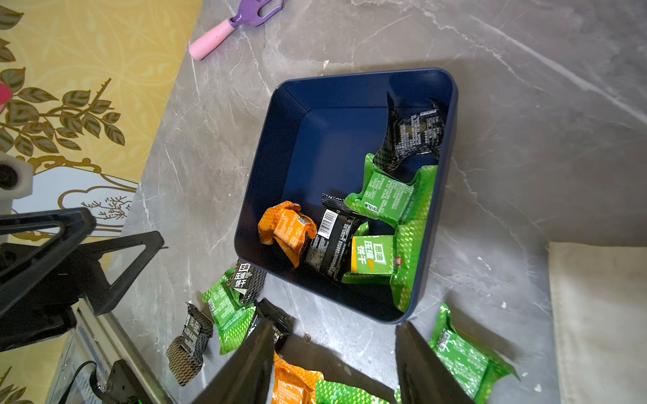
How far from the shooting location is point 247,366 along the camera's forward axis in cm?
7.3

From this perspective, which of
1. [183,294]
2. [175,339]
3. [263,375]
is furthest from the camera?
[183,294]

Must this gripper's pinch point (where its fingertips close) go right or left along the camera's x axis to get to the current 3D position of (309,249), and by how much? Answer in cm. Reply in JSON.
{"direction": "left", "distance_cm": 2.2}

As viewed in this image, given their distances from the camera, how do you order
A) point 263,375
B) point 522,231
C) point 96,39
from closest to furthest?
point 263,375
point 522,231
point 96,39

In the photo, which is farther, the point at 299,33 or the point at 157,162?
the point at 157,162

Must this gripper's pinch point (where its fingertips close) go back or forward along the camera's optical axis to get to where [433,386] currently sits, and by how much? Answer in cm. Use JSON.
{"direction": "back", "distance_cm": 3.4}

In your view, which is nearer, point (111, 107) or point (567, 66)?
point (567, 66)

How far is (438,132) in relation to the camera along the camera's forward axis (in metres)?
0.202

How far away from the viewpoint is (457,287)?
195 millimetres

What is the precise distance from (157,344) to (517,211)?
50.3 cm

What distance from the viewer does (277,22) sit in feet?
1.204

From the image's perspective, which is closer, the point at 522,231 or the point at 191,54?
the point at 522,231

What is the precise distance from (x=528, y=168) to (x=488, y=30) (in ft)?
0.446

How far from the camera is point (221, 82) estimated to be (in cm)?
40.6

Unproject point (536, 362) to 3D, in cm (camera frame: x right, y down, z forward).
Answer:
(15.1, 10.8, 16.5)

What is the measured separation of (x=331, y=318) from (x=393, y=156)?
0.167m

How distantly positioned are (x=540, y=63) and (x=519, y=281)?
17.6 centimetres

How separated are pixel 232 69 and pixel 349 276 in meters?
0.387

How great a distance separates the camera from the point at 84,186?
45.4 centimetres

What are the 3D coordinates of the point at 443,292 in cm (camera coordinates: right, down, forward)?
(9.9, 7.2, 19.9)

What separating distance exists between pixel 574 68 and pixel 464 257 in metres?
0.170

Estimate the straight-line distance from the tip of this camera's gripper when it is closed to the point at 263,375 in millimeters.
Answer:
29

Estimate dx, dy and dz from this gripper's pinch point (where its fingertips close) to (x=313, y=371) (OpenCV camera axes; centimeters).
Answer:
(-1.6, 10.0, 12.3)

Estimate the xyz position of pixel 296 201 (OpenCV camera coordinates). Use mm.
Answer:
(-41, -2, 282)

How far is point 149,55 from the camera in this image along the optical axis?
0.496 meters

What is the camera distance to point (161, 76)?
1.715ft

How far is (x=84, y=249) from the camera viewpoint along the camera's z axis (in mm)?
221
